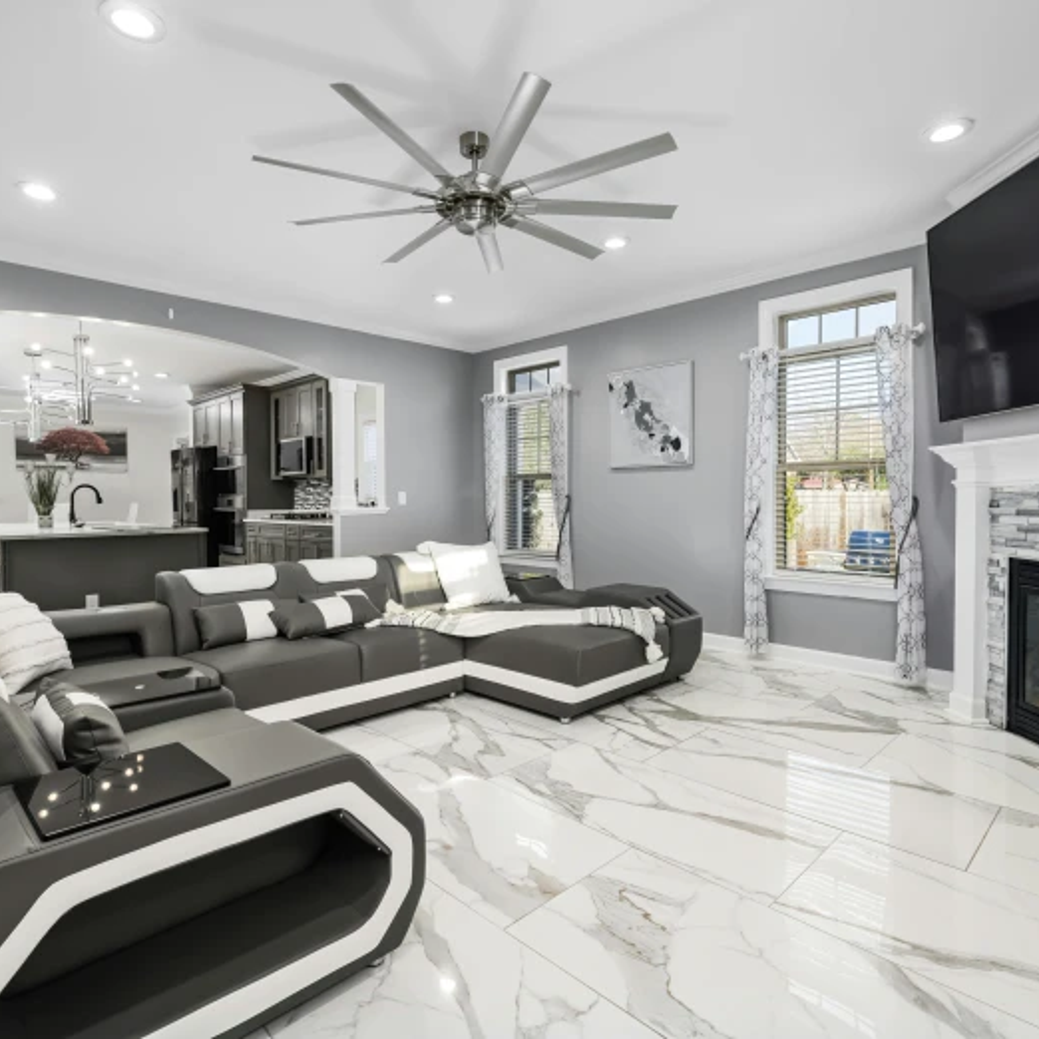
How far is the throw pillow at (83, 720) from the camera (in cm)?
168.6
